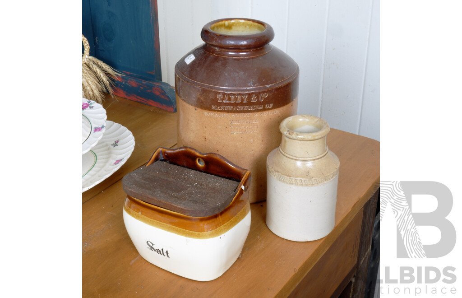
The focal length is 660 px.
Pixel column 146, row 76 farther than the decorative floral plate seen at column 107, row 155 by?
A: 260 millimetres
B: 124 millimetres
Answer:
A
Give me the depth of the wooden lid on salt container seen at column 187, row 182.
A: 837 millimetres
B: 530 millimetres
C: 1322 millimetres
Answer:
A
For this image, determine the depth of the stoneware crock seen at column 235, row 95.
A: 867 millimetres
B: 1404 millimetres
Answer:
A
Pixel column 261, row 183 to the wooden lid on salt container seen at column 187, row 182, how far?
A: 158 millimetres
B: 261 millimetres
Answer:
A
How far does the camera sit from pixel column 283, row 36?
A: 2493 millimetres
B: 789 millimetres
C: 1402 millimetres
Answer:
C
